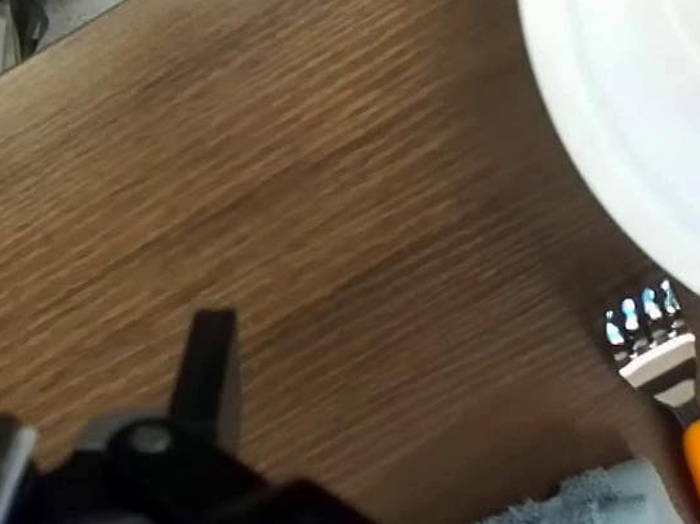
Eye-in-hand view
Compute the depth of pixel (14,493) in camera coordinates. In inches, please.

Roughly 4.1 in from the viewpoint.

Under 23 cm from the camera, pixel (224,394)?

yes

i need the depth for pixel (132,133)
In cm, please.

Close to 28.4 cm.

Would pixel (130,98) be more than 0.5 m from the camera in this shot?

no

